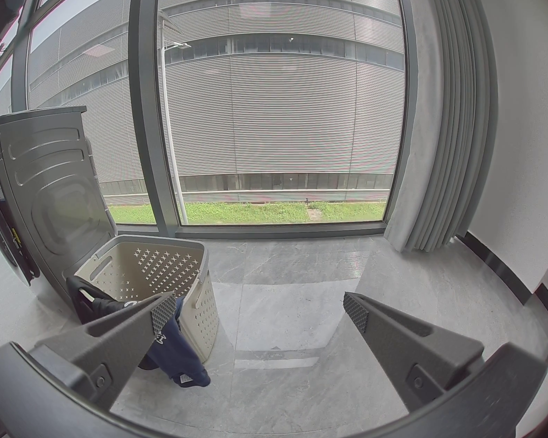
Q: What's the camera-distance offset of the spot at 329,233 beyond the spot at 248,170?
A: About 15.0 cm
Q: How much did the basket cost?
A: Can't tell from the photo.
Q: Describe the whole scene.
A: A beige perforated basket with dark clothing hanging over its edge stands on a shiny grey tiled floor, next to a grey panel-like object. Large windows look out on a strip of grass and a building with ribbed grey walls. A grey curtain hangs on the right, and two dark gripper jaws are in the foreground.
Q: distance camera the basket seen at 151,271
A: About 57.2 cm
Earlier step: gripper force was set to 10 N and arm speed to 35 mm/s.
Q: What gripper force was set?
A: The gripper force was set to 10 N.
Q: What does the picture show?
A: A gripper's two dark jaws reach into a room with a beige laundry basket holding dark clothing, in front of large windows.
